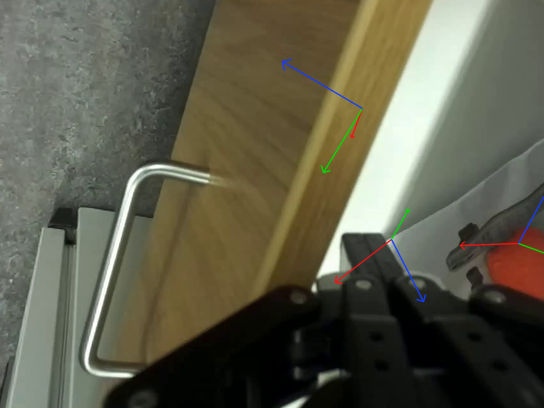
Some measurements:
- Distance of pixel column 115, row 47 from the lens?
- Approx. 82.8 centimeters
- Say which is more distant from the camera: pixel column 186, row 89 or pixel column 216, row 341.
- Pixel column 186, row 89
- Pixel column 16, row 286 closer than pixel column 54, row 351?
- No
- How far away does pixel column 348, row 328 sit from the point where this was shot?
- Approx. 10.1 centimeters
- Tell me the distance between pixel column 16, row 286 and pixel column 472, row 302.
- Approx. 101.3 centimeters
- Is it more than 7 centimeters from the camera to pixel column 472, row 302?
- Yes
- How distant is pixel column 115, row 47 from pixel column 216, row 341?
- Approx. 83.0 centimeters
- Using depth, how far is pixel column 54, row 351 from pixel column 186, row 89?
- Approx. 51.3 centimeters
